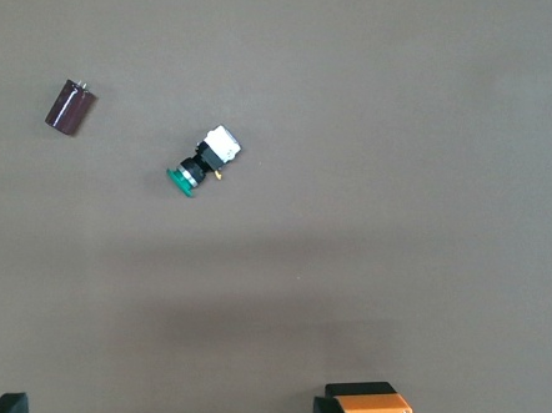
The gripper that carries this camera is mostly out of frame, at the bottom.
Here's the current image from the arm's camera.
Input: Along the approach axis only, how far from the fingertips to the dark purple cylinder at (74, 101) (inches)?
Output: 13.9 inches
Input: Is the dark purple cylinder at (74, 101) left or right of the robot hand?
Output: left
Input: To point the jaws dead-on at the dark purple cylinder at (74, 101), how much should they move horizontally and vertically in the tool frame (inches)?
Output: left 4.8 inches / up 6.1 inches
